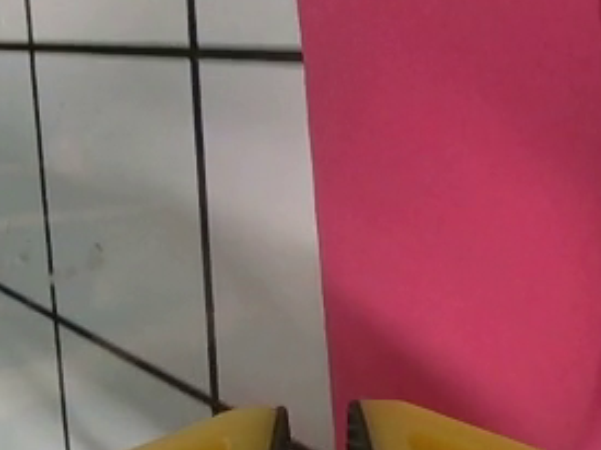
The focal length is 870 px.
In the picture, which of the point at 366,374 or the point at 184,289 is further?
the point at 184,289

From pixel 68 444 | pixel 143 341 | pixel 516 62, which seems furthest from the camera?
pixel 68 444

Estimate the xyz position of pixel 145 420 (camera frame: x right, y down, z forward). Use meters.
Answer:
(-0.050, 0.063, 0.288)

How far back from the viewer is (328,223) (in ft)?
0.649

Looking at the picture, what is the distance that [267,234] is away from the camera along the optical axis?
0.220m

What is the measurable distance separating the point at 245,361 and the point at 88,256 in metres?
0.086

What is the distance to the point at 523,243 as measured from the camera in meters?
0.156

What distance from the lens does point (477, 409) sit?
0.575 ft

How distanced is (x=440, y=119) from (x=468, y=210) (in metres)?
0.018

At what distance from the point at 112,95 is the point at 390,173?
0.118 metres

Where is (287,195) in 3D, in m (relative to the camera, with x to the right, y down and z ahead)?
(-0.003, -0.007, 0.211)

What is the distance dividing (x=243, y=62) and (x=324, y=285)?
5.8cm

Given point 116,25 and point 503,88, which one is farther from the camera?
point 116,25

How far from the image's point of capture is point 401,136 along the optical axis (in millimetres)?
174

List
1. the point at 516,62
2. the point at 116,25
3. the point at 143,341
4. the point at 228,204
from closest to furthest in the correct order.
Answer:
the point at 516,62, the point at 228,204, the point at 116,25, the point at 143,341

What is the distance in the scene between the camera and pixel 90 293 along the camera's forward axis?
30.1 cm

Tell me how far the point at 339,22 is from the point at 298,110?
27mm

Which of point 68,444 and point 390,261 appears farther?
point 68,444

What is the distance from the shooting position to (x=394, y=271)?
0.184 m

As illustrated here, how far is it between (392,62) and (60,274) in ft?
0.611

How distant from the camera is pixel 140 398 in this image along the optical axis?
28.7cm

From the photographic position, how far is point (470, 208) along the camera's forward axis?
16.4cm

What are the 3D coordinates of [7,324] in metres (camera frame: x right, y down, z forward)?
(-0.121, 0.041, 0.363)
